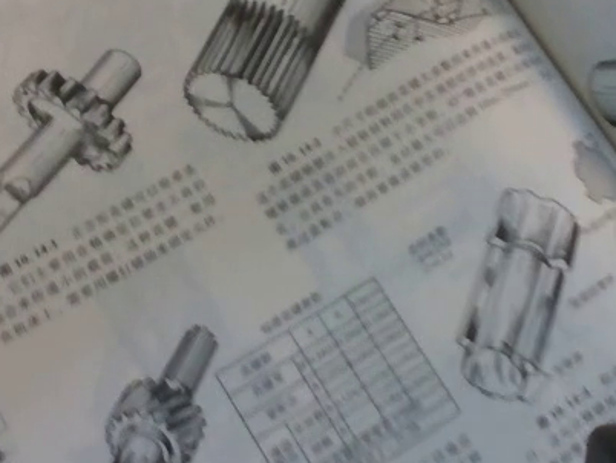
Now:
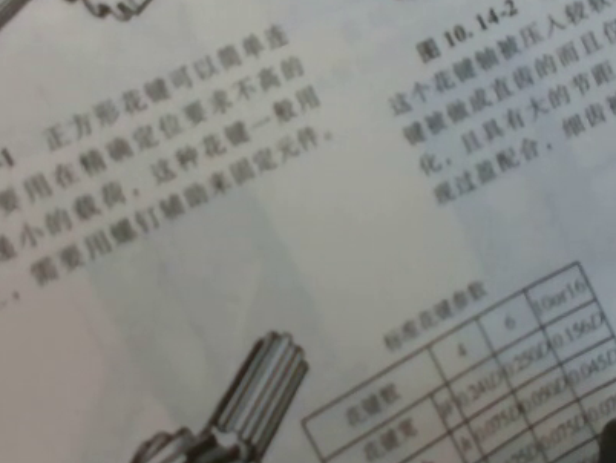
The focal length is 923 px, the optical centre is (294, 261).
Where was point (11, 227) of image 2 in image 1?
[57, 278]
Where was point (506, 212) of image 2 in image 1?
[326, 252]
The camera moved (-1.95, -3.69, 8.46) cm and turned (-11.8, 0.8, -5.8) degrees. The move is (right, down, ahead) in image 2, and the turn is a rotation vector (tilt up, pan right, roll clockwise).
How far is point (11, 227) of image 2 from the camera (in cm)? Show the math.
Match in image 1: (57, 278)
Lens distortion: small
Without the rotation = (57, 278) rotated by (11.8, -0.8, 5.8) degrees = (47, 60)
Disparity in y = 60 - 227 = -167 px
Pixels from centre = 60 - 261 = -201 px
Depth = (focal length × move down - pixels from centre × move ahead) / disparity = (923 × (-3.69) - (-201) × 8.46) / (-167) = (-3405.87 - (-1700.46)) / (-167) = -1705.41 / (-167) = 10.2 cm
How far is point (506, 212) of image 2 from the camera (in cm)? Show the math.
Match in image 1: (326, 252)
Lens distortion: small
Without the rotation = (326, 252) rotated by (11.8, -0.8, 5.8) degrees = (324, 62)
Disparity in x = 324 - 506 = -182 px
Pixels from centre = 324 - 294 = 30 px
Depth = (focal length × move right - pixels from centre × move ahead) / disparity = (923 × (-1.95) - 30 × 8.46) / (-182) = (-1799.85 - 253.8) / (-182) = -2053.65 / (-182) = 11.3 cm
